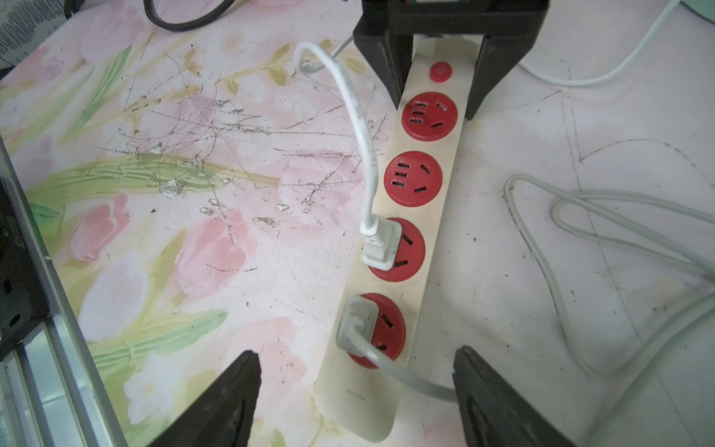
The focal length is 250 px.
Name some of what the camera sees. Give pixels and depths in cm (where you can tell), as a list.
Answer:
- white plug [381, 246]: 13.0 cm
- cream power strip [368, 402]: 13.3 cm
- grey plug [355, 325]

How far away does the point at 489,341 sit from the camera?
157mm

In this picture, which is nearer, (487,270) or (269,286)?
(487,270)

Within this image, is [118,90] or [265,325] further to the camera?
[118,90]

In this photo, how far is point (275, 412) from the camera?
0.17 meters

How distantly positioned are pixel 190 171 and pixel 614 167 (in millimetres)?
341

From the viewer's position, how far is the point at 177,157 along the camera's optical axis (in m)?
0.25

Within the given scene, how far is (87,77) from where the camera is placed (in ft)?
1.02

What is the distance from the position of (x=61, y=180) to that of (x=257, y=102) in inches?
9.08

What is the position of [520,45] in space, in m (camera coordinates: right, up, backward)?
(0.084, 0.082, -0.126)

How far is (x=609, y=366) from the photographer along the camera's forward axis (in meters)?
0.14

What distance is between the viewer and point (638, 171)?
0.17m

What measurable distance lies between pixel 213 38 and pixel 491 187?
0.33m

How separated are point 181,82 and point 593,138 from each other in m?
0.38

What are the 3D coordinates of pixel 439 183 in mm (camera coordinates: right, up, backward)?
(53, 21, -156)

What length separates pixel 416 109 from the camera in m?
0.17

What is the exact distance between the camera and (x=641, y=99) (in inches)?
7.09

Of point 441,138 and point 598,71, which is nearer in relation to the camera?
point 441,138
